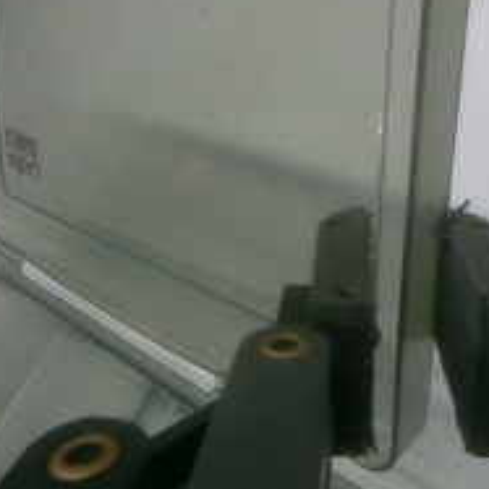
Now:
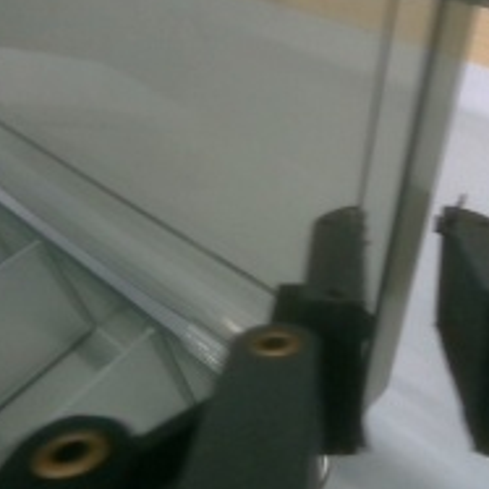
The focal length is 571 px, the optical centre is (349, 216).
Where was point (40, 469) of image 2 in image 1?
on the gripper
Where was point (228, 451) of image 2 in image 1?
on the gripper
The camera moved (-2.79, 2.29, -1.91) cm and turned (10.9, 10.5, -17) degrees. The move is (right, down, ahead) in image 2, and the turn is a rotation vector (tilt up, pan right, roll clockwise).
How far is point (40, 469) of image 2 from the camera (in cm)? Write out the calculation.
Same point in image 1: it moves with the camera, so can't triangulate
Depth by eye ≈ 5.2 cm
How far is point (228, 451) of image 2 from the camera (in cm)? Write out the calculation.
Same point in image 1: it moves with the camera, so can't triangulate
Depth by eye ≈ 5.1 cm
